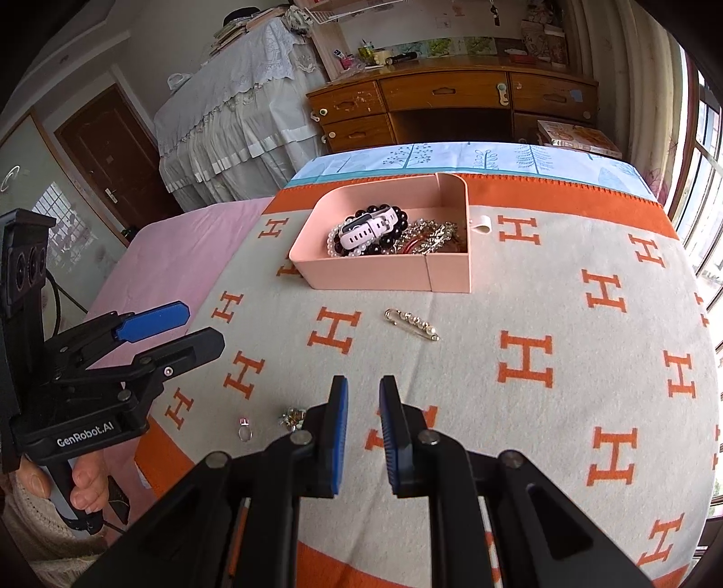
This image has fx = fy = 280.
Roughly how far is pixel (374, 547) from pixel (346, 143) in the actual scene in centimeters?
135.5 cm

In this picture, how far from the camera is pixel (212, 412) in centimeters?
25.2 cm

distance pixel (486, 412) and pixel (179, 343)
Give it in centimeters.
20.0 cm

Can you tell how far pixel (179, 343) is from the camera in centimeters?
12.0 cm

How far from the camera would you say pixel (404, 282) is in centimeters?
24.9 cm

Please tell me the depth of pixel (349, 447) as seen from the camera. Give it in centimeters.
19.4 cm

Of the two, pixel (486, 412) and pixel (346, 143), which one is farther back?
pixel (346, 143)

